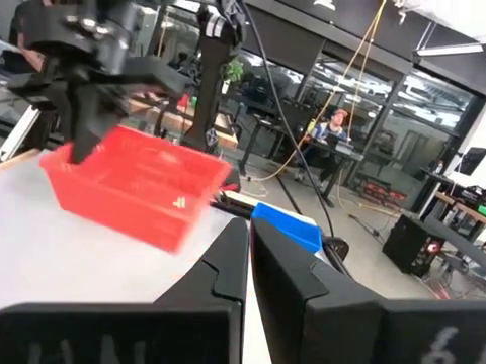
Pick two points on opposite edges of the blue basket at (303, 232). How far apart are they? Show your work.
True size: about 15.6 cm
Opposite edges: (256, 205), (321, 243)
Size in pixels = sqrt((321 - 256)^2 + (243 - 205)^2) = 75 px
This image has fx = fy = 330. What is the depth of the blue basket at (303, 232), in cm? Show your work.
Depth = focal length * true size / size in pixels = 330 * 15.6 / 75 = 68.6 cm
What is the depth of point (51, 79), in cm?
32.1
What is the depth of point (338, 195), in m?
4.34
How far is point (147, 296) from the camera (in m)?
0.43
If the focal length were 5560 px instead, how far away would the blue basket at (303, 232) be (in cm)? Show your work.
Depth = focal length * true size / size in pixels = 5560 * 15.6 / 75 = 1156.5 cm
